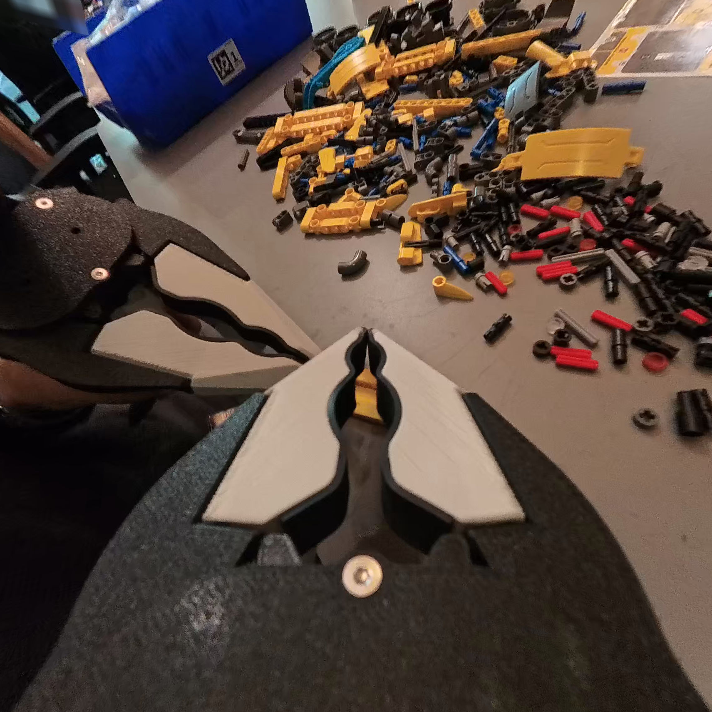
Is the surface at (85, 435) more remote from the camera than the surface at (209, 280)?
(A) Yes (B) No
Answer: A
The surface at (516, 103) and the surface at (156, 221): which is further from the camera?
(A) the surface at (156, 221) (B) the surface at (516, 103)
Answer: B
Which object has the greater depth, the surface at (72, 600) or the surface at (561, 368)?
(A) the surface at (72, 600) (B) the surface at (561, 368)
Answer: A
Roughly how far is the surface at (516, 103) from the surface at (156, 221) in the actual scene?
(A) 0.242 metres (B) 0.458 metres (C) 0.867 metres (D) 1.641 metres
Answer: A
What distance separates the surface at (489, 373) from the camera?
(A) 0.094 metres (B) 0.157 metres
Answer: B
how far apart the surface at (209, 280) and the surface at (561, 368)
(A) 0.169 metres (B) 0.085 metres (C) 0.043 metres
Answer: A
